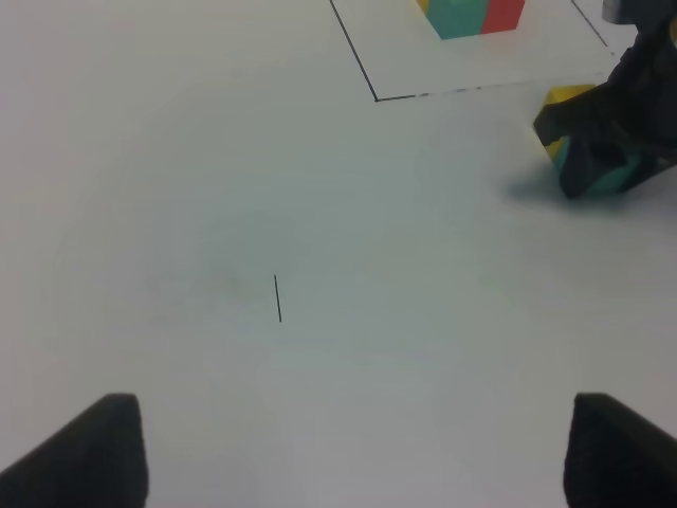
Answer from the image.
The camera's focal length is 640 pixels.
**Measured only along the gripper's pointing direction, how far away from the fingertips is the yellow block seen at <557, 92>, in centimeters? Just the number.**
40.6

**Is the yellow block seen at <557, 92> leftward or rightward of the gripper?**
right

